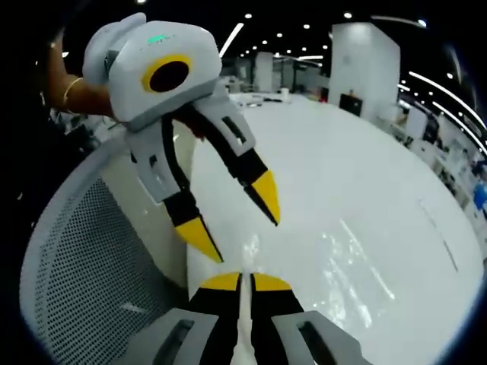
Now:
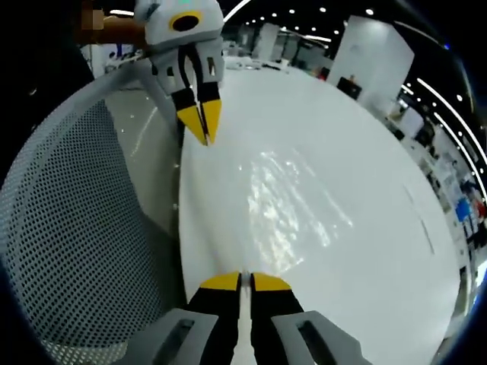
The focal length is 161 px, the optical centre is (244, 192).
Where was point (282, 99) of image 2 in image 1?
[287, 138]
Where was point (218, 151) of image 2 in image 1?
[222, 222]
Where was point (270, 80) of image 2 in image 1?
[273, 116]
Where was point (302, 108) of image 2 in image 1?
[309, 144]
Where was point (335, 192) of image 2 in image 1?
[352, 245]
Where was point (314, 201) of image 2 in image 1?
[329, 263]
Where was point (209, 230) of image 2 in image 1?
hidden
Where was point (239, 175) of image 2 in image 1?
[245, 249]
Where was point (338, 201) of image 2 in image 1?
[356, 254]
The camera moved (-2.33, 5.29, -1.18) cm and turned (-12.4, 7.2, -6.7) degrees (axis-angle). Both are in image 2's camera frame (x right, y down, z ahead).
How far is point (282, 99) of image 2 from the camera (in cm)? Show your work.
Match in image 1: (287, 138)
Lens distortion: too large to triangulate
Estimated depth: about 46.8 cm
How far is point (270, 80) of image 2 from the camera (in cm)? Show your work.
Match in image 1: (273, 116)
Lens distortion: too large to triangulate
Estimated depth: about 62.4 cm
